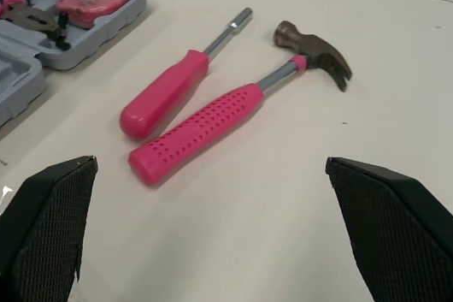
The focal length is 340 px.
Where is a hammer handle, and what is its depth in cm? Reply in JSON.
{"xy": [154, 160], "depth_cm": 18.6}
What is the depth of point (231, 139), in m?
0.204
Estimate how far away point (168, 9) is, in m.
0.302
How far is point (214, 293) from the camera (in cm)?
14.8
